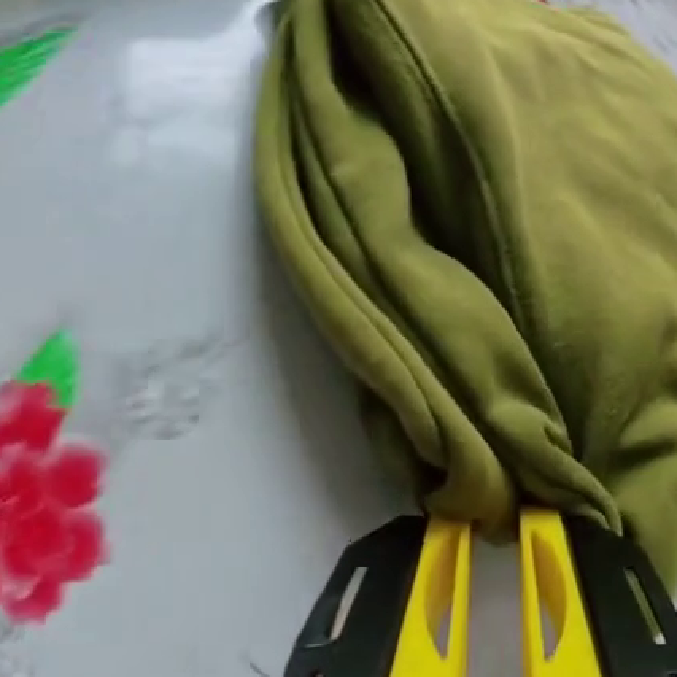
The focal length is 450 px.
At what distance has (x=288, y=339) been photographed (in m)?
0.191

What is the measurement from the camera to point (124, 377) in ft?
0.550

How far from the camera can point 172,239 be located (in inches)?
7.57

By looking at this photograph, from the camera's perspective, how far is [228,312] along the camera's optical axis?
0.617ft

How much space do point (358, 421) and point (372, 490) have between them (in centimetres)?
2.9

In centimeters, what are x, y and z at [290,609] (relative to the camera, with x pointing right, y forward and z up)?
(-2.4, 15.1, -9.7)

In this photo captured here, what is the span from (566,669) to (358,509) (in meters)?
0.125

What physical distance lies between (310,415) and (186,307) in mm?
66

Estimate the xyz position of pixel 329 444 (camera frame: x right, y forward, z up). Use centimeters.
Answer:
(-0.4, 18.0, -4.1)

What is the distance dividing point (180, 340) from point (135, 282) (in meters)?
0.032

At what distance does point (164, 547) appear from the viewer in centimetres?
14.9

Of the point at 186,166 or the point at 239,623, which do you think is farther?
the point at 186,166

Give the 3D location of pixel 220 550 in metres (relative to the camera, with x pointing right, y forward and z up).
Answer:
(-0.048, 0.154, -0.072)

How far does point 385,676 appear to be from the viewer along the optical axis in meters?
0.062

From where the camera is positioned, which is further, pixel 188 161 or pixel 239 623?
pixel 188 161

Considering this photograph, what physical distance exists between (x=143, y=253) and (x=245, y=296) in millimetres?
47

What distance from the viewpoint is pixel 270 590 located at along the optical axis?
0.152 meters

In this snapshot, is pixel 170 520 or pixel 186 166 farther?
pixel 186 166

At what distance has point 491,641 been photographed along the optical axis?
16.1 centimetres

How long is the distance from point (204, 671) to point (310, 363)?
125 mm

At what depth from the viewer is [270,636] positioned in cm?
14.5
